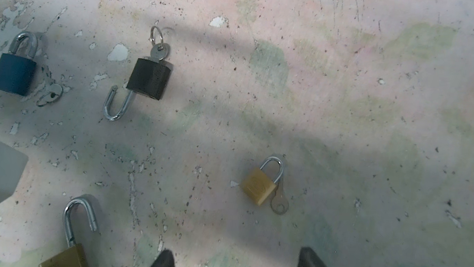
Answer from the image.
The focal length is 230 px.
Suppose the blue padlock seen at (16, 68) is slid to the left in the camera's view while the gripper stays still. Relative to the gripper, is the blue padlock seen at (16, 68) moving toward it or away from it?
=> Away from it
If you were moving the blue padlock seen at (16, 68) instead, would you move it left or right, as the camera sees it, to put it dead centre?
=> Right
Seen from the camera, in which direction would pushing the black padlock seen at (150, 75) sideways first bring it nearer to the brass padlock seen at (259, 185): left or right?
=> Right
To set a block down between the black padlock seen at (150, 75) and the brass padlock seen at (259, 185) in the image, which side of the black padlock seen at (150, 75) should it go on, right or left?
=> Right
